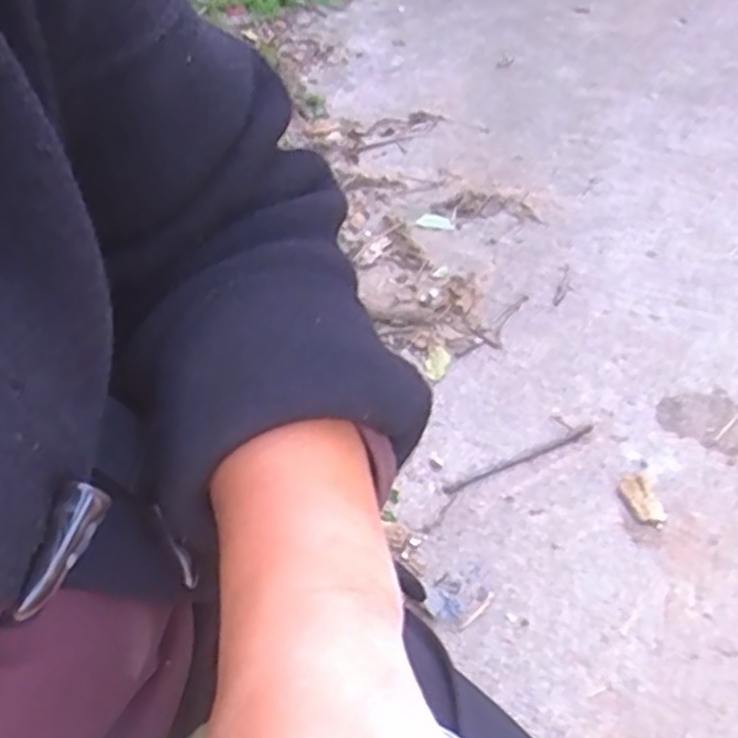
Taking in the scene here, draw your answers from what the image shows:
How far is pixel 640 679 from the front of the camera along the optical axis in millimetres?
693

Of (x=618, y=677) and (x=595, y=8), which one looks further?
(x=595, y=8)

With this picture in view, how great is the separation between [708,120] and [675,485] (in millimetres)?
1035

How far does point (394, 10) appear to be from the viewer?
2057 millimetres

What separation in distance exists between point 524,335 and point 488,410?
15.2cm

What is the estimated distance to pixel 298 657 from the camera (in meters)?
0.19

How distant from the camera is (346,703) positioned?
7.21 inches

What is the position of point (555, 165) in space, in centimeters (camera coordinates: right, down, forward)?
(33.2, -36.2, 139.8)

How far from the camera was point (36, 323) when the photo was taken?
186 millimetres

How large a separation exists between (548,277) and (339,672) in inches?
39.43

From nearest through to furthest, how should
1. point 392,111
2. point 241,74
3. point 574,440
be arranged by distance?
1. point 241,74
2. point 574,440
3. point 392,111

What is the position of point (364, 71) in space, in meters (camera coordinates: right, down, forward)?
(-0.012, -0.655, 1.716)

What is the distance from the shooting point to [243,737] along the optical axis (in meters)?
0.18

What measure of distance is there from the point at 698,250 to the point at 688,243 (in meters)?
0.02

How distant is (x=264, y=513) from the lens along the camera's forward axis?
22.5 cm

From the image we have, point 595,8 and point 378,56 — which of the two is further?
point 595,8

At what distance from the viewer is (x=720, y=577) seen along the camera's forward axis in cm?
78.1

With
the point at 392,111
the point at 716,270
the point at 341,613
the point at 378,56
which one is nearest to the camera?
the point at 341,613

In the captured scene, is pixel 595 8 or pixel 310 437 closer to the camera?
pixel 310 437

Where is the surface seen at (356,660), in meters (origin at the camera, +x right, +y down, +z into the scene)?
(-0.003, 0.075, 0.195)

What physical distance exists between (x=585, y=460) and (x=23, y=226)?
2.604ft

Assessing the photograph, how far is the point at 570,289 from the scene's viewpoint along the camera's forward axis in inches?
43.92

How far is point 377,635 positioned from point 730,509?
74.9 cm
